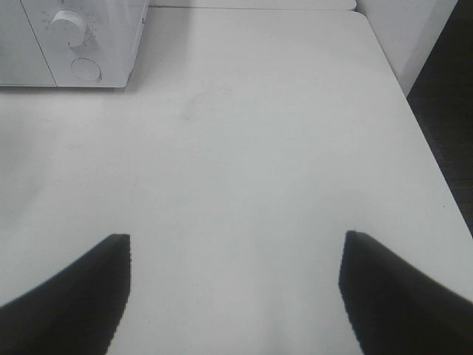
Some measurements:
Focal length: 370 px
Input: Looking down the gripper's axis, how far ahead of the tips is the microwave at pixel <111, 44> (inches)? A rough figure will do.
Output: 15 in
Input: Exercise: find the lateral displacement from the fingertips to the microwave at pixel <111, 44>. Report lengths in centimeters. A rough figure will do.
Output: left: 14 cm
